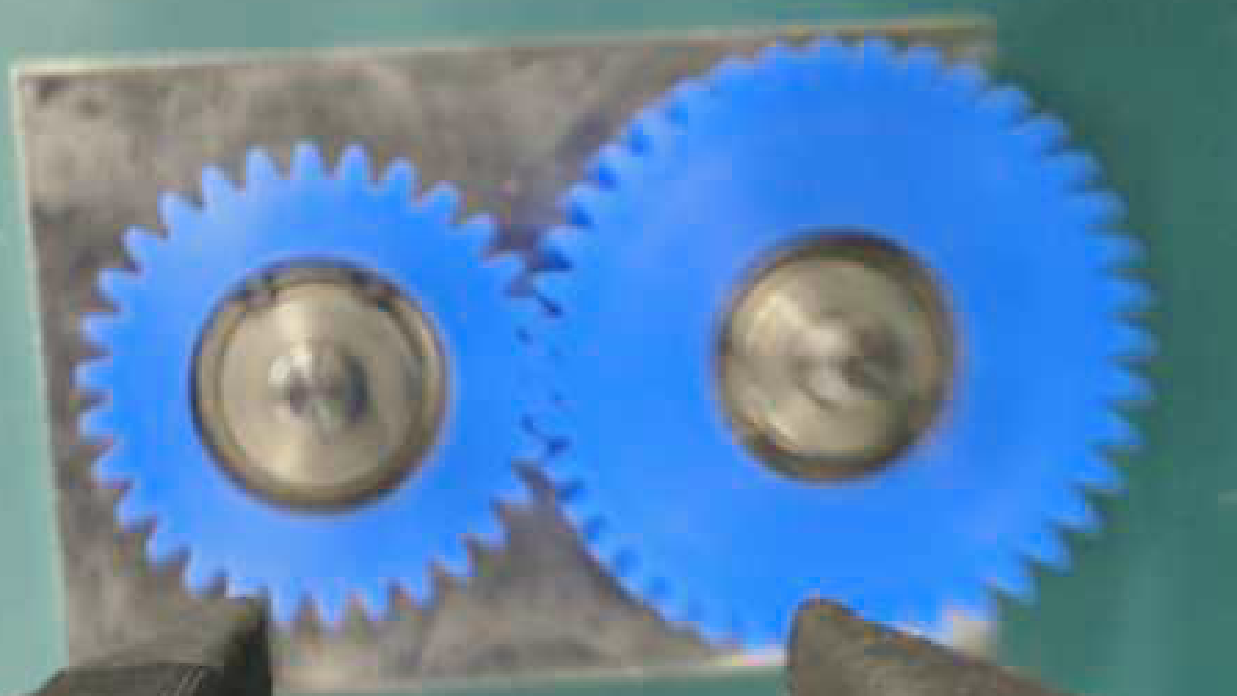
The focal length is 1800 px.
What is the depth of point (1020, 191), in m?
0.238
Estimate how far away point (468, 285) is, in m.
0.238
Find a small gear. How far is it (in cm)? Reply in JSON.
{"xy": [316, 385], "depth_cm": 22.5}
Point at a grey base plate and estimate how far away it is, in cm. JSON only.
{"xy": [84, 139], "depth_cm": 27.0}
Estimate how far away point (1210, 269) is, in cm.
30.7
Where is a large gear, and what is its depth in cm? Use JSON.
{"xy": [829, 360], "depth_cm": 23.3}
